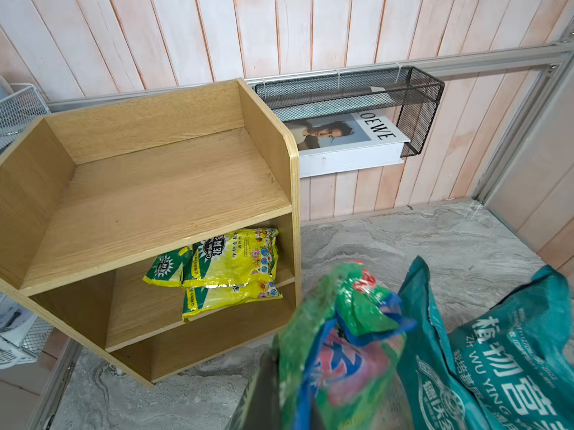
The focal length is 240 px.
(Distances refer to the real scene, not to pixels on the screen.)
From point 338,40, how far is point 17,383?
889 mm

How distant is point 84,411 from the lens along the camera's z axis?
431 mm

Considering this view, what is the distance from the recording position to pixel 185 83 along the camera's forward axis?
49.8 cm

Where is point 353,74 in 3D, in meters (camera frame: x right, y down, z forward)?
(0.139, -0.273, 0.510)

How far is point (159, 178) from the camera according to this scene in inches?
14.38

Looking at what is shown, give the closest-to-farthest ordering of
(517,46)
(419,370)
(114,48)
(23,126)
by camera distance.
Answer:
(419,370) < (23,126) < (114,48) < (517,46)

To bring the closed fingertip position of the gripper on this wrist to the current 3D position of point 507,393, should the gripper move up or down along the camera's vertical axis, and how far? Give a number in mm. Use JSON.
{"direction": "down", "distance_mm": 114}

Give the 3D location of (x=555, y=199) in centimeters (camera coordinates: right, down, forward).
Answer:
(65.2, -3.6, 60.0)

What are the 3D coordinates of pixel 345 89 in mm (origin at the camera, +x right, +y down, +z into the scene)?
(121, -244, 509)

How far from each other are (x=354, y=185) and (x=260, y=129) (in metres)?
0.40

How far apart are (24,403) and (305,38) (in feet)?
2.85

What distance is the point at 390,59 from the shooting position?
1.750 ft

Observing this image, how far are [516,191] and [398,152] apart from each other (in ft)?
1.56

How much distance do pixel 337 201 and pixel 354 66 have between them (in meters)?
0.32

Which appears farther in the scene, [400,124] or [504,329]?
[400,124]

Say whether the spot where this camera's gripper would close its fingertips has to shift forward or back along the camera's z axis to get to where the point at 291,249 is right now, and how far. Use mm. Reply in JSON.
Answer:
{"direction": "forward", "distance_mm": 283}

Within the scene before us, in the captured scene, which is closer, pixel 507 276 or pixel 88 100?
pixel 88 100

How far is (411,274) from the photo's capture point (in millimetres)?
275

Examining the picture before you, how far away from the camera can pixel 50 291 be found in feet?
0.92

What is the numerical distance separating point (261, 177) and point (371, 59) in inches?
15.19

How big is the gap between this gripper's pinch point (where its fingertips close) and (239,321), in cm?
46.2

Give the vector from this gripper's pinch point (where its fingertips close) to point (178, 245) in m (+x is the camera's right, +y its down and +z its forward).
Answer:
(-0.123, -0.019, 0.182)

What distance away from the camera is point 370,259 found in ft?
2.06

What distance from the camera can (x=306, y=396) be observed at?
65 millimetres

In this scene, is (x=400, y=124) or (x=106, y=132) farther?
(x=400, y=124)

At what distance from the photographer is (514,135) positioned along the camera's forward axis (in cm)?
65.4

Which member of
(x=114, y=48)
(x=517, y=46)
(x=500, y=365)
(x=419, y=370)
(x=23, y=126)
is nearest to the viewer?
(x=419, y=370)
